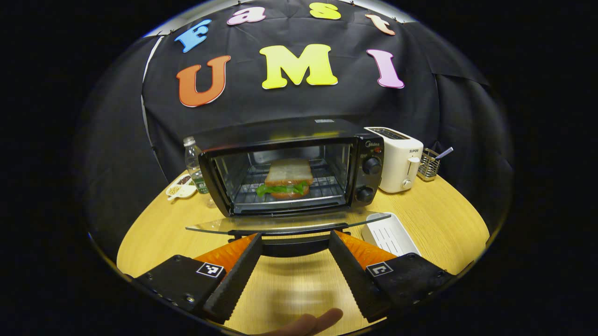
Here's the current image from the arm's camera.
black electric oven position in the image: (292, 172)
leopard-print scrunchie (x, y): not in the image
